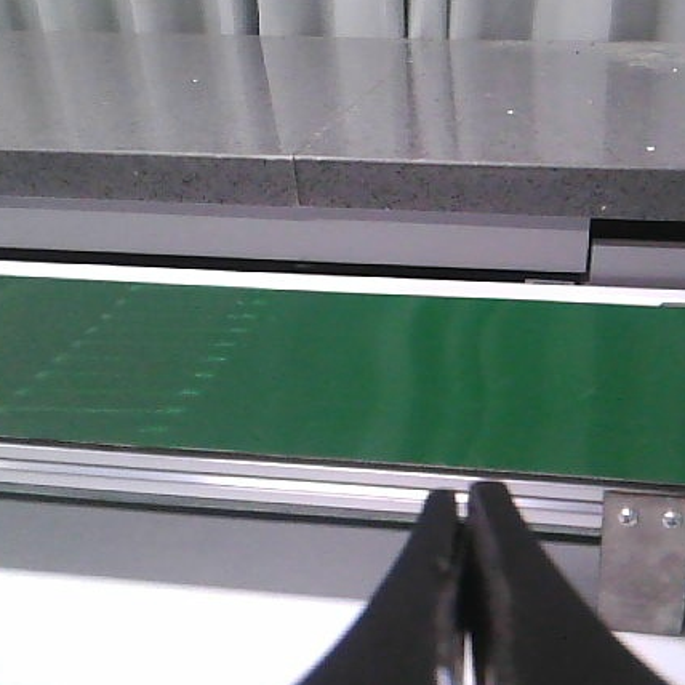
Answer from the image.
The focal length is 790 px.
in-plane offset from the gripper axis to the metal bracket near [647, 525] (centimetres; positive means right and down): (6.6, 10.1)
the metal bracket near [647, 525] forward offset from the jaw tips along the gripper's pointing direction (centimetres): 15.4
